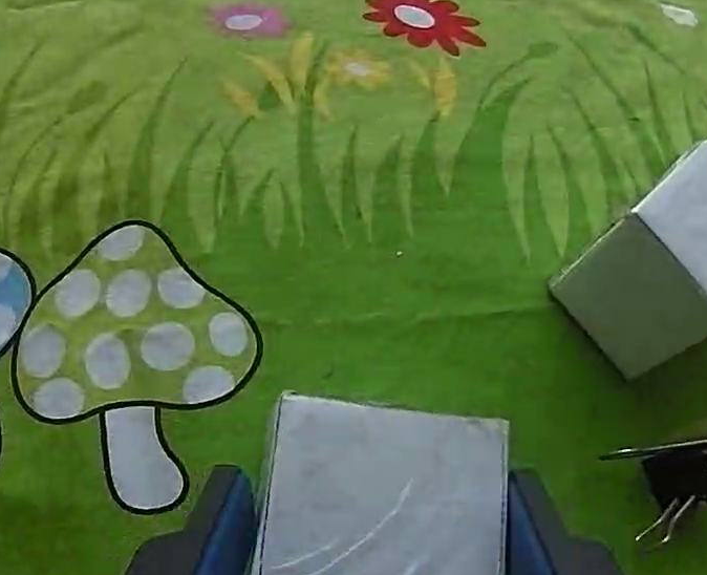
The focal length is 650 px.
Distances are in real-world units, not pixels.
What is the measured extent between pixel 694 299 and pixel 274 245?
0.332ft

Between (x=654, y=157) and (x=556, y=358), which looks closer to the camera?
(x=556, y=358)

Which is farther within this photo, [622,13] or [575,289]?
[622,13]

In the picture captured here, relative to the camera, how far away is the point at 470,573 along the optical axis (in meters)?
0.102

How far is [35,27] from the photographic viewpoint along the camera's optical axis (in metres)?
0.180

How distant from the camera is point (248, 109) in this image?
17.8 centimetres

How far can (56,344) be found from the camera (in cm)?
14.1

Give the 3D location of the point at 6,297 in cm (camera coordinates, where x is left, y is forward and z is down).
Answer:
(8.6, 14.3, 0.2)

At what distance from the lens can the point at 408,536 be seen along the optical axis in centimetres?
10.3

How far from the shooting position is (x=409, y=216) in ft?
0.566

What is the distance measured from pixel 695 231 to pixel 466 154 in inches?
2.91

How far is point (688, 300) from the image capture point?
130 mm

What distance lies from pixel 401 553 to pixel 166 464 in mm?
59

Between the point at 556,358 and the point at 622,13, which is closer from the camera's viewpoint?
the point at 556,358

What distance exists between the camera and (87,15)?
0.185 meters

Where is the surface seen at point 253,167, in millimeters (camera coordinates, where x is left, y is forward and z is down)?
(27, 170, -32)

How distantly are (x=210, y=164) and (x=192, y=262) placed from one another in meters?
0.030

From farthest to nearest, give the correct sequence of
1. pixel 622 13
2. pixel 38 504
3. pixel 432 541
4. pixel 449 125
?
pixel 622 13
pixel 449 125
pixel 38 504
pixel 432 541

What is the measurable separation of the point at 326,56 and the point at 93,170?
0.079m

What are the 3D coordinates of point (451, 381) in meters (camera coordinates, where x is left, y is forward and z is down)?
(-0.024, 0.155, 0.023)

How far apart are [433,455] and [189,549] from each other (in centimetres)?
4.5

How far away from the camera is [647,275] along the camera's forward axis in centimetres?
13.7

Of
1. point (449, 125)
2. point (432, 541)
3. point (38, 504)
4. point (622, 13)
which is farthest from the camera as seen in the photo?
point (622, 13)
